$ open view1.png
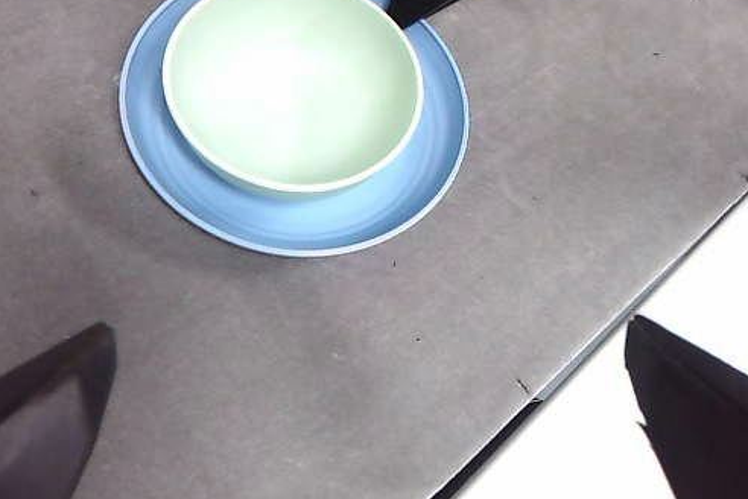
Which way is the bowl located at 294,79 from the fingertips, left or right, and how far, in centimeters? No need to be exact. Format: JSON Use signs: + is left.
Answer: {"left_cm": 5}
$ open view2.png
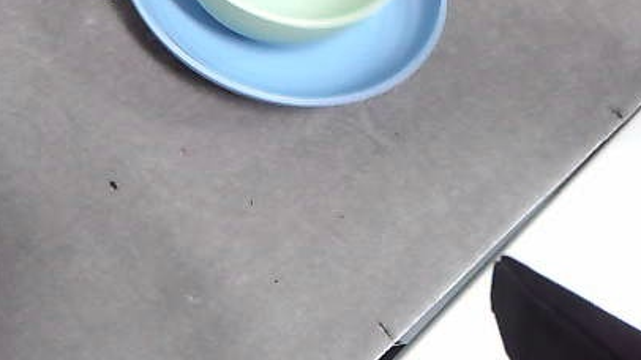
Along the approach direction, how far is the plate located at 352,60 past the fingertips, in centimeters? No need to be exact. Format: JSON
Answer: {"estimate_cm": 31}
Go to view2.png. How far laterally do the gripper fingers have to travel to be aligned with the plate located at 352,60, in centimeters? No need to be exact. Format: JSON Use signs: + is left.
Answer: {"left_cm": -7}
